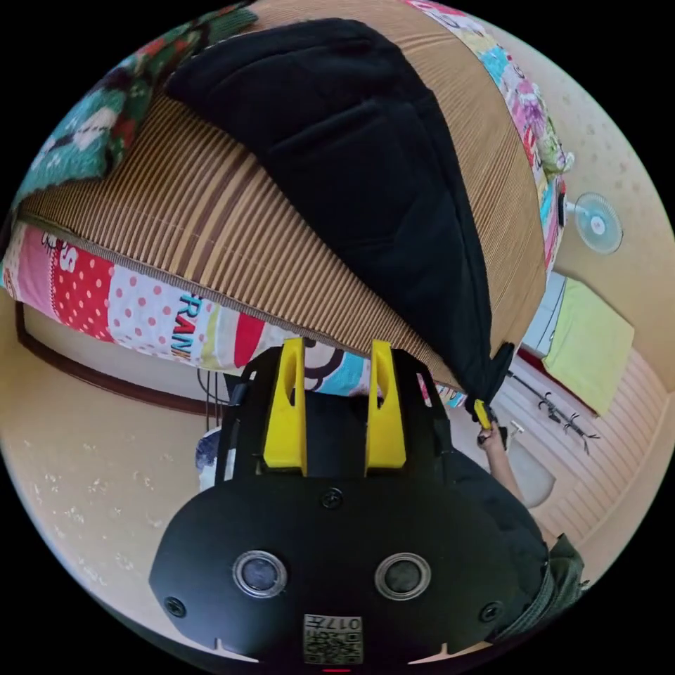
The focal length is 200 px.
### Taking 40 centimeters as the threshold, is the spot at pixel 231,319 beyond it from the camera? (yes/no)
No.

